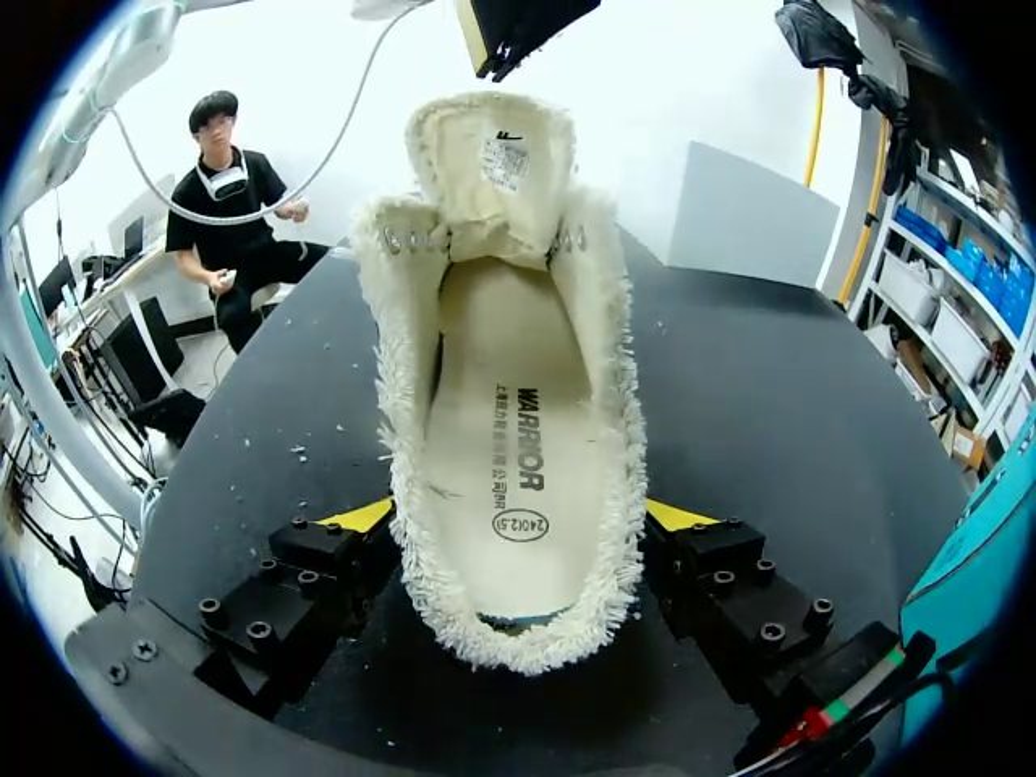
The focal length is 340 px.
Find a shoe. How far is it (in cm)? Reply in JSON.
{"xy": [494, 282], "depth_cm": 14.6}
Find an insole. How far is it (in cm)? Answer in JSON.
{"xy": [512, 452], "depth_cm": 11.4}
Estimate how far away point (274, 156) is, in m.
1.028
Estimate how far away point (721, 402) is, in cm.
17.7
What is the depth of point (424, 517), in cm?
7.9
